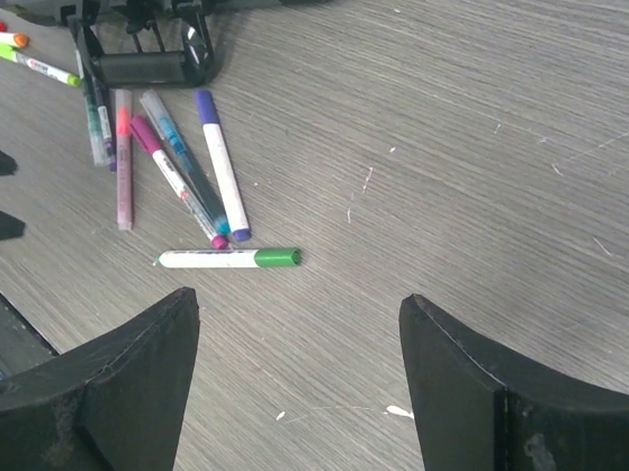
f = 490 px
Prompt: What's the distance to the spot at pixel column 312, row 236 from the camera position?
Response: 33 cm

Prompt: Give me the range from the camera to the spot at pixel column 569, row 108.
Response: 27 cm

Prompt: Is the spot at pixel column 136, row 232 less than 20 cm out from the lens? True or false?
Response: False

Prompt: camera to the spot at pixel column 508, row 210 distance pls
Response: 28 cm

